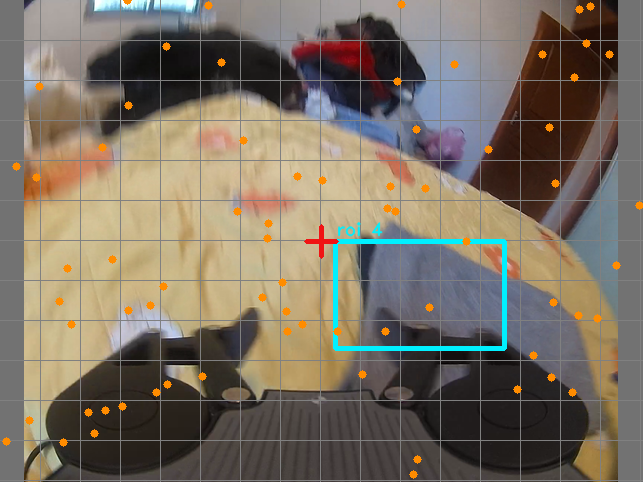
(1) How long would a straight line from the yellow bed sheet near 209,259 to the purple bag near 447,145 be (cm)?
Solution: 211.4
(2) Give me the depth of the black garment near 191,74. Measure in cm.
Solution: 60.8
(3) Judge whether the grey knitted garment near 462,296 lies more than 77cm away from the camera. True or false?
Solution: false
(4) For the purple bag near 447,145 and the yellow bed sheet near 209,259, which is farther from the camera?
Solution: purple bag
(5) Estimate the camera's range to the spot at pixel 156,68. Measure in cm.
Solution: 55.7
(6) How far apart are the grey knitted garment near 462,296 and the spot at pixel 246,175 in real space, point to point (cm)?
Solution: 34.3
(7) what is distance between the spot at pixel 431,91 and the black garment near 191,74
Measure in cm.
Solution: 205.6
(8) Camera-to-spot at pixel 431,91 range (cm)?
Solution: 195.3
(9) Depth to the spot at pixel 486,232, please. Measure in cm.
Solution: 51.9
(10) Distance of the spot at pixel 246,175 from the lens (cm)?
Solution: 38.8
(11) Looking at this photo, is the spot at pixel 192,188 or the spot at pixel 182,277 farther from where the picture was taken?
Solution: spot at pixel 192,188
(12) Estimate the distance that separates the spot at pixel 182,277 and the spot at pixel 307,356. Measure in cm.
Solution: 12.7
